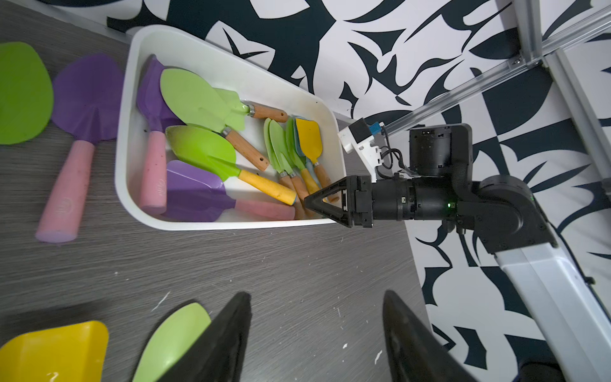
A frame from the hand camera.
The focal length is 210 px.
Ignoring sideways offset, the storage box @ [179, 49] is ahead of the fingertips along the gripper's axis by 28.1 cm.
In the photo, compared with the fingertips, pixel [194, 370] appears lower.
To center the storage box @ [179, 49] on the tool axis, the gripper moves 18.4 cm left and 11.0 cm up.
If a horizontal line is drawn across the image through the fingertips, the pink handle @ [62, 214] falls above it.
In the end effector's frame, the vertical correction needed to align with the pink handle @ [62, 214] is 2.7 cm down.
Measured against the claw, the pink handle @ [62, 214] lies left.
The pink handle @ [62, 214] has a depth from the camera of 20.1 cm.
